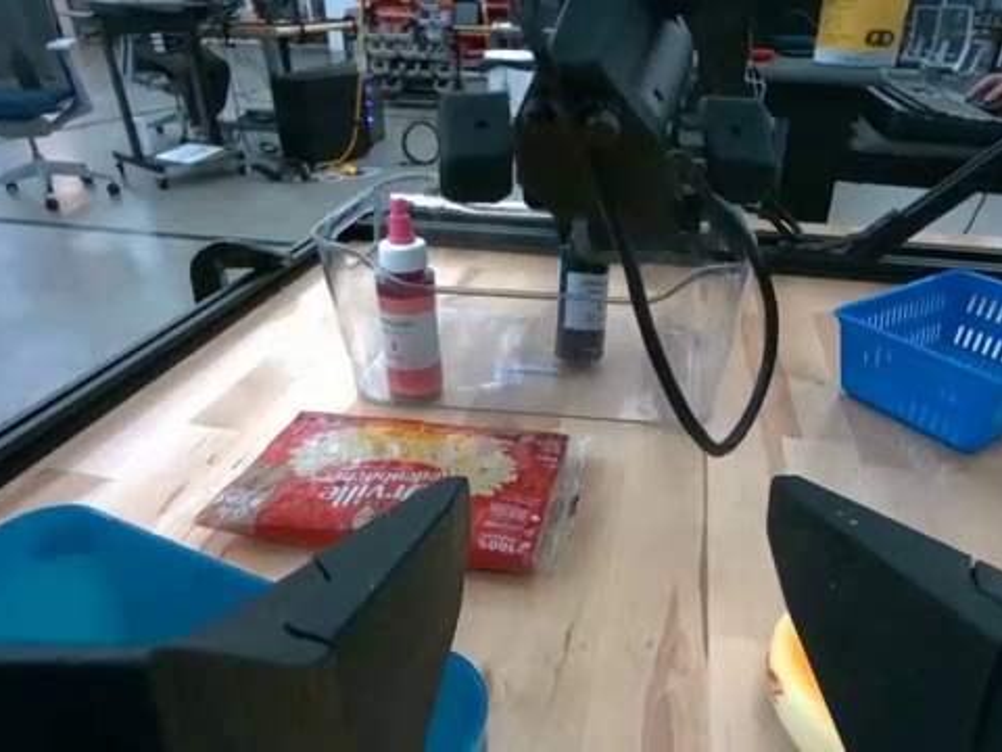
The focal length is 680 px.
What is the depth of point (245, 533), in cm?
30.8
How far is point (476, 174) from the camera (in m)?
0.348
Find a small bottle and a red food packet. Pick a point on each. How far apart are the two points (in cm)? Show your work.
Small bottle: at (406, 293), depth: about 37.9 cm
Red food packet: at (341, 466), depth: about 33.3 cm
Offset in the image plane: about 9.4 cm
Depth offset = 37.9 - 33.3 = 4.6 cm
Distance = sqrt(offset in the image plane^2 + depth offset^2) = sqrt(9.4^2 + 4.6^2) = 10.5 cm
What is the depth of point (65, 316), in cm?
247.2
